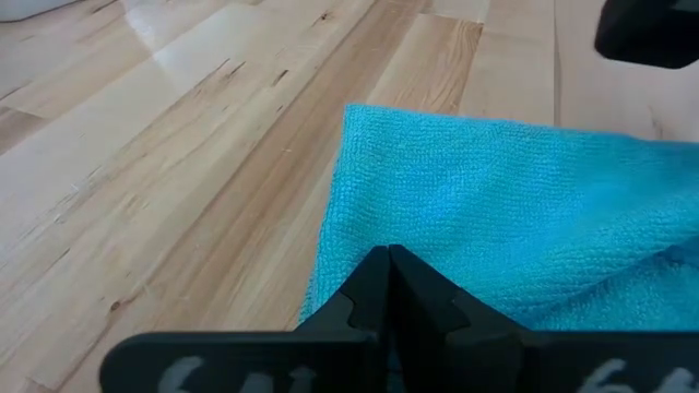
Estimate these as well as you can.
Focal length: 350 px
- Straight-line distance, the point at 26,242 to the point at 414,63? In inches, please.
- 7.3 inches
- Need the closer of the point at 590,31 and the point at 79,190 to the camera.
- the point at 79,190
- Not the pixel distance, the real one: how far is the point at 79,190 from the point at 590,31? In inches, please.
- 11.2 inches
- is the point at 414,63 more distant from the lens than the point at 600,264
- yes
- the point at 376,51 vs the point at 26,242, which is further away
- the point at 376,51
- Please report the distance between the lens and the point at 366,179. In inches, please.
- 5.0 inches
